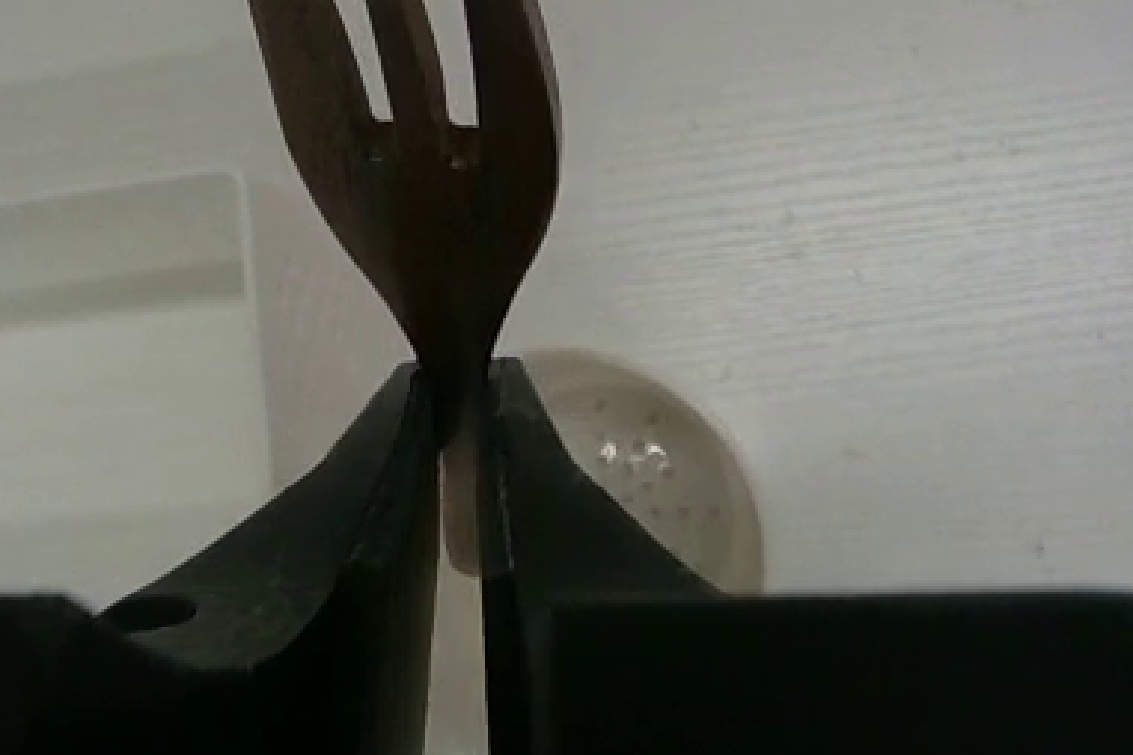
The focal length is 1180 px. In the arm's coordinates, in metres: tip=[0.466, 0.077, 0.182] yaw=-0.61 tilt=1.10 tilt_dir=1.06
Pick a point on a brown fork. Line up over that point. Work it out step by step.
Brown fork: at (435, 203)
Going straight down, the gripper lands at: (602, 435)
Error right in the picture: about -0.002 m
Error up in the picture: about 0.022 m
Picture right, in the arm's axes = (cos(yaw), sin(yaw)) = (cos(-0.61), sin(-0.61)) = (0.820, -0.573)
Picture up, in the arm's axes = (-sin(yaw), cos(yaw)) = (0.573, 0.820)
Move = error right * picture right + error up * picture up = -0.002 * (0.820, -0.573) + 0.022 * (0.573, 0.820) = (0.011, 0.019) m
New position = tip + move = (0.466, 0.077) + (0.011, 0.019) = (0.477, 0.096) m
Distance to move = sqrt(0.011^2 + 0.019^2) = 0.022 m
Lined up before the move (within 0.02 m)? 0.022 >= 0.02, so no
